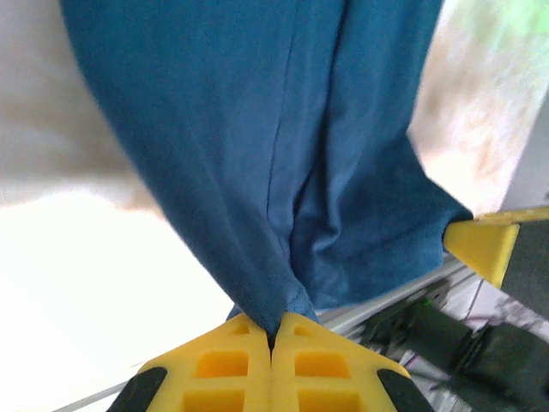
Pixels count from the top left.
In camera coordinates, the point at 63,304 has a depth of 13.2 cm.
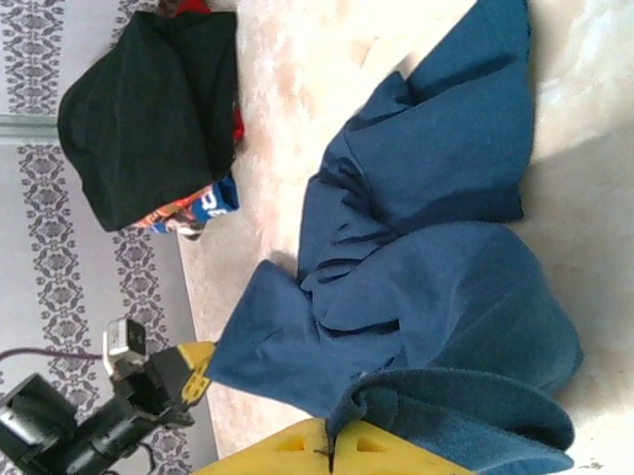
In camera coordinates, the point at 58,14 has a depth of 65.4 cm.
